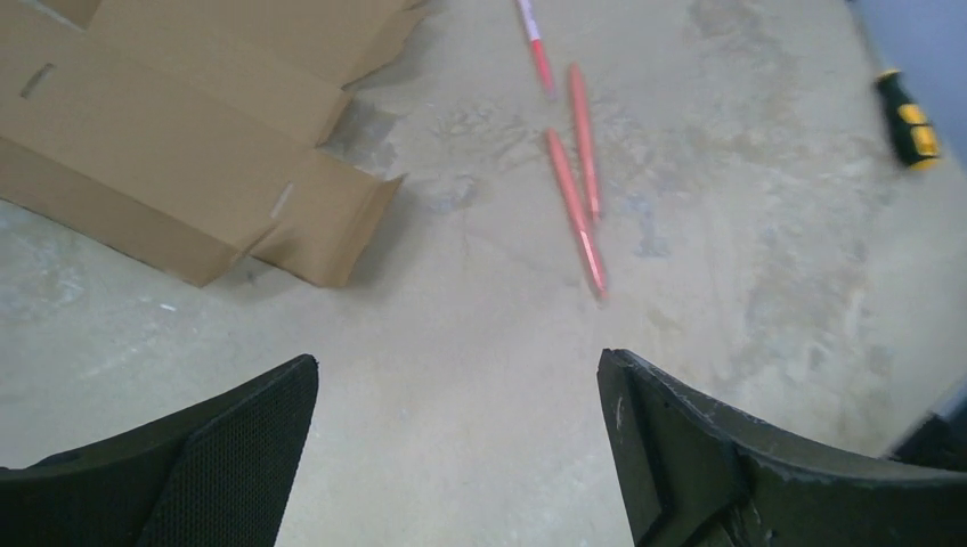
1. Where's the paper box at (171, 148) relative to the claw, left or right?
Left, that's it.
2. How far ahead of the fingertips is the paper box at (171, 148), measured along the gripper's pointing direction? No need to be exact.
Estimated 21 centimeters.
